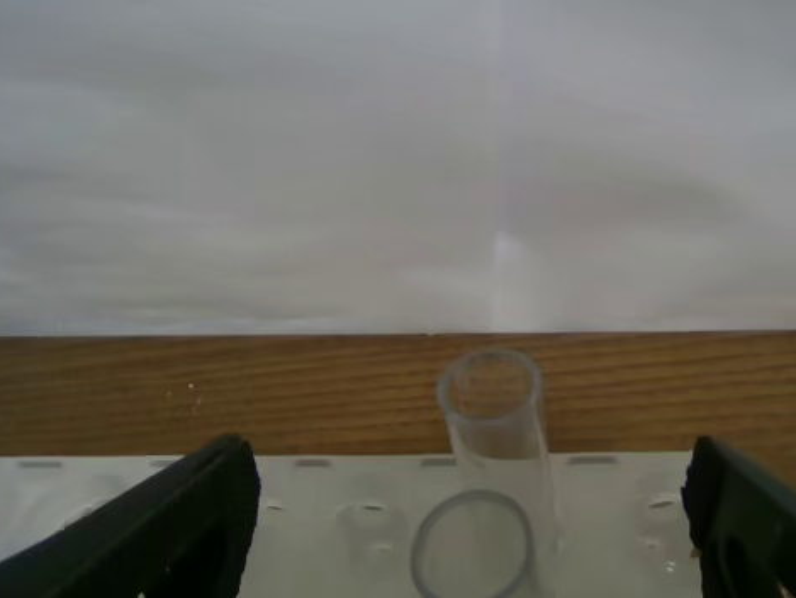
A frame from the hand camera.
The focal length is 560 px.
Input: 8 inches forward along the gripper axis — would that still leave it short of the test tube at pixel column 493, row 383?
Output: Nope
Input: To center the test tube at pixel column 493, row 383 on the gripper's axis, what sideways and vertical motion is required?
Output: 0.3 inches to the right, 3.5 inches down
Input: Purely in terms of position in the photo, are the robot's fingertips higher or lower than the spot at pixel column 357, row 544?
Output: Higher
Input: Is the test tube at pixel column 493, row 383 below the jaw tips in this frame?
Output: Nope
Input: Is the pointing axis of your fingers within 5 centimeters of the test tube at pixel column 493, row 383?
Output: Nope
